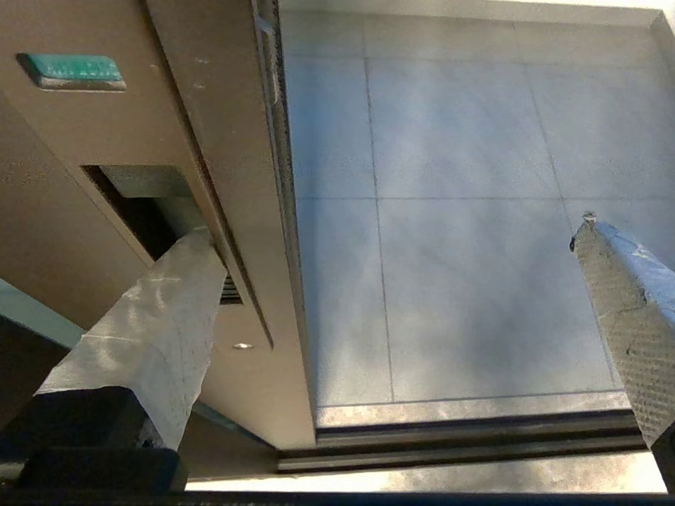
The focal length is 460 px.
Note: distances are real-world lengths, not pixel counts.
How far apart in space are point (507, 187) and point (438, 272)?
0.378 meters

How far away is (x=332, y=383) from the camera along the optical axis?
3.783 ft

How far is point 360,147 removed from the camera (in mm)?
1437

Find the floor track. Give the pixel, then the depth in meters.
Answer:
(476, 443), 1.073 meters

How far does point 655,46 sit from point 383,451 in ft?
5.839

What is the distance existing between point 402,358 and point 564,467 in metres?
0.468

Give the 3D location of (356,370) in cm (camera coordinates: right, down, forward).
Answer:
(4.9, 30.2, 116.8)

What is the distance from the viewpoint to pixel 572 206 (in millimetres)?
1376

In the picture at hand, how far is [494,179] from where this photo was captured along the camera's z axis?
141.0 cm

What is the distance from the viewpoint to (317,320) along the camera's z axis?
1210 mm

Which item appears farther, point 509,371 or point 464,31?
point 464,31

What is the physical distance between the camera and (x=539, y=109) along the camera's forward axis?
152.6 centimetres

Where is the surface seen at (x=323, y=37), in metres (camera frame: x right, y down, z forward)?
(-0.049, -0.764, 1.618)

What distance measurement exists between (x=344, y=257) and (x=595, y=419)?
2.557 ft

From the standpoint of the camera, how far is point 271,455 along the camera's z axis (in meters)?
0.976

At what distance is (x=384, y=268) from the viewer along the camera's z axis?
1281 mm

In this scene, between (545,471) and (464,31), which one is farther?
(464,31)

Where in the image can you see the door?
(53, 155)
